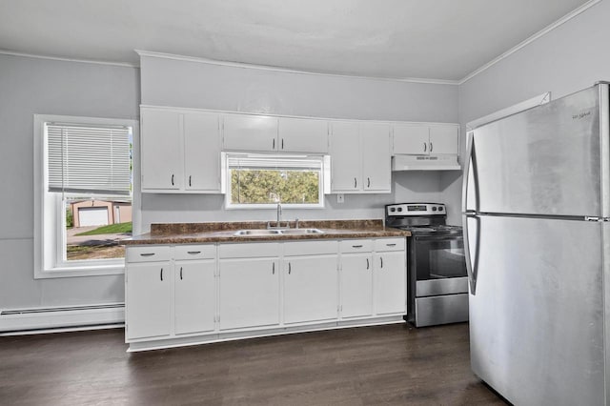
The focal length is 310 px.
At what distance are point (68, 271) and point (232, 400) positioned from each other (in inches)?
91.5

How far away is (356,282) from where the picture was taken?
300 cm

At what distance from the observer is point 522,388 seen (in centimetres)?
172

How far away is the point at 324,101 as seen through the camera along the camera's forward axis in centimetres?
352

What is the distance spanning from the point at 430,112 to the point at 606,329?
300 centimetres

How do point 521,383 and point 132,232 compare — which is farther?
point 132,232

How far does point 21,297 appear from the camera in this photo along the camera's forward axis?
2.99 meters

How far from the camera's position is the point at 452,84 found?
12.6 feet

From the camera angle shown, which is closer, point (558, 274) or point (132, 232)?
point (558, 274)

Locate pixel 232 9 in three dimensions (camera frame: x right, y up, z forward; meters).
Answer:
(-0.56, 1.48, 2.33)

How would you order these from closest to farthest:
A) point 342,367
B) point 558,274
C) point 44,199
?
point 558,274, point 342,367, point 44,199

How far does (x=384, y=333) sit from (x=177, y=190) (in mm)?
2435

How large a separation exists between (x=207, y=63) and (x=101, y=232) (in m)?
2.13

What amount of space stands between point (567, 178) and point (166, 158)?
3021mm

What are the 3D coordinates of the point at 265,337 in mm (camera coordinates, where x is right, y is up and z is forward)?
(-365, -1246, 2818)

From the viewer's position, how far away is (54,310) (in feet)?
9.87

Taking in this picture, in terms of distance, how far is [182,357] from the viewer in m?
2.45

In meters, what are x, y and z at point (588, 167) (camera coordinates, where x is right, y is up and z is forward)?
(1.26, 0.16, 1.36)

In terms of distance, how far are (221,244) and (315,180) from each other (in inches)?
56.7

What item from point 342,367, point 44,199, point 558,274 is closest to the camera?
point 558,274

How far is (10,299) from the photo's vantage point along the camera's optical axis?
2.97 m

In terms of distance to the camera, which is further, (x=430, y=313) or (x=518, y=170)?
(x=430, y=313)

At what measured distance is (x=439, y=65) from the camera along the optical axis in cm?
336
